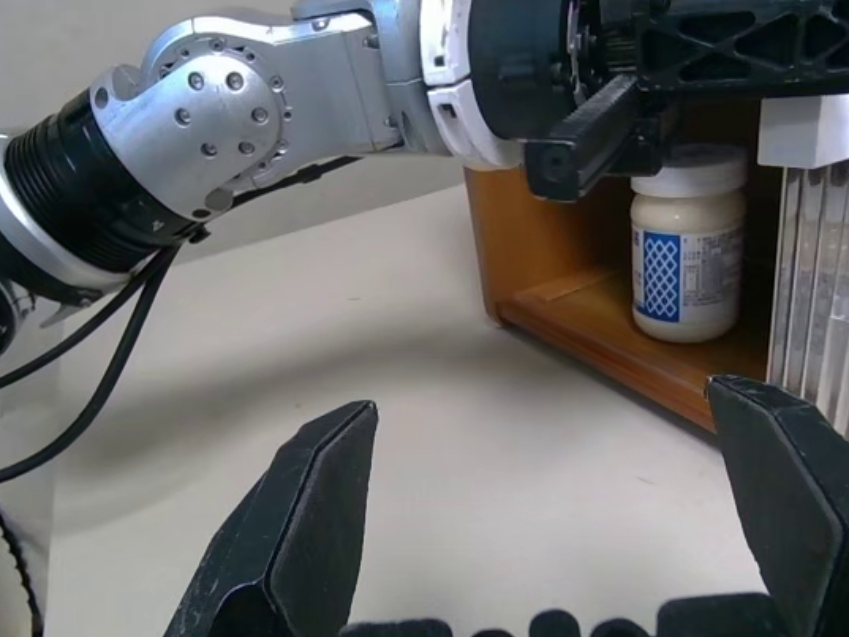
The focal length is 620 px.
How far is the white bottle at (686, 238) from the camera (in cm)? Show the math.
Actual span ≈ 9.0 cm
Endpoints: (682, 342), (691, 145)
Span in the image = √((691 − 682)² + (342 − 145)²) = 197 px
Distance from the camera = focal length × actual span ÷ span in the image = 620 × 9.0 ÷ 197 = 28.3 cm
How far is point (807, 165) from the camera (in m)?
0.17
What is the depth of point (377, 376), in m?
0.35
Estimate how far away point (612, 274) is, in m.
0.40
